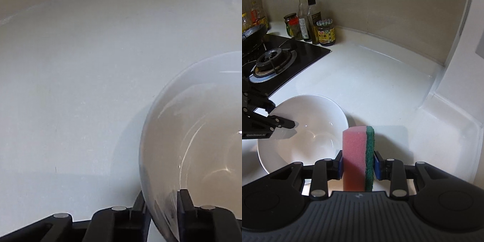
- i need the depth for pixel (67, 109)
- 10.5 inches
- Which of pixel (220, 152) and pixel (12, 154) is the camera farther from?
- pixel (12, 154)
- distance camera pixel (137, 156)
- 8.8 inches
- Measure how far pixel (47, 111) and pixel (137, 156) are from each other.
- 4.3 inches
- Looking at this photo, what's the depth of pixel (96, 165)?
- 8.9 inches
